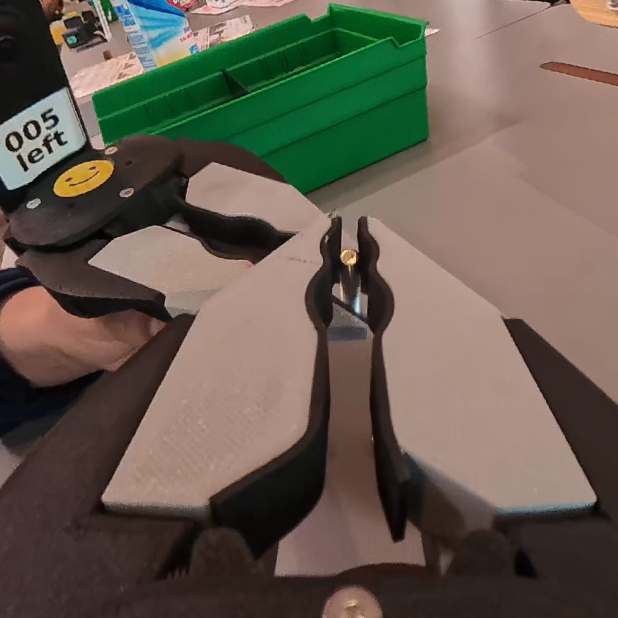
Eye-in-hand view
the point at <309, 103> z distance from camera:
39.3 cm
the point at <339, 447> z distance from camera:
25.2 cm
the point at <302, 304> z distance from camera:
9.9 cm
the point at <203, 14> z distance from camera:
141.5 cm
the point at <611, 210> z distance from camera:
31.2 cm
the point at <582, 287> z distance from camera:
27.5 cm
